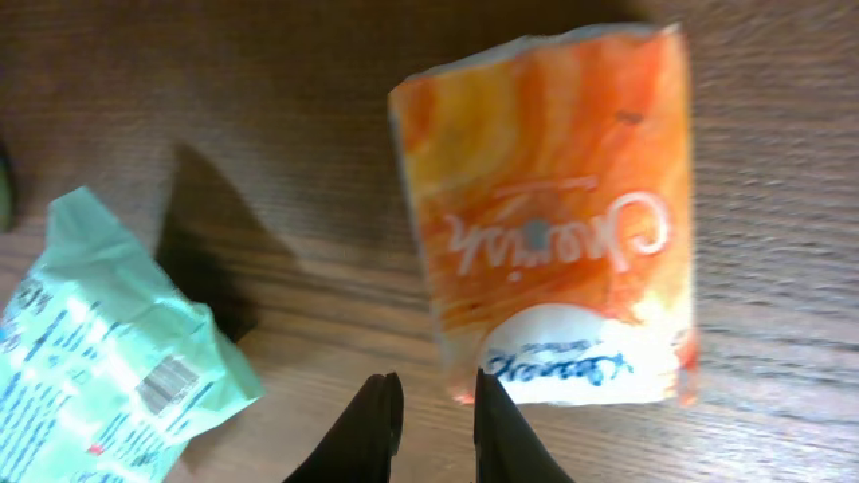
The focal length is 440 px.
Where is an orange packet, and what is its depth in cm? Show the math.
Location: (550, 213)
Edge pixels: (538, 37), (548, 403)
Apparent size = √((548 − 538)² + (403 − 37)²) = 366 px
Real size ≈ 8.7 cm
Depth = focal length × real size / apparent size = 440 × 8.7 / 366 = 10.5 cm
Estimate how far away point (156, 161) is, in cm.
14.4
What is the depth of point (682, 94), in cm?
9.1
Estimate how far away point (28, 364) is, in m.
0.133
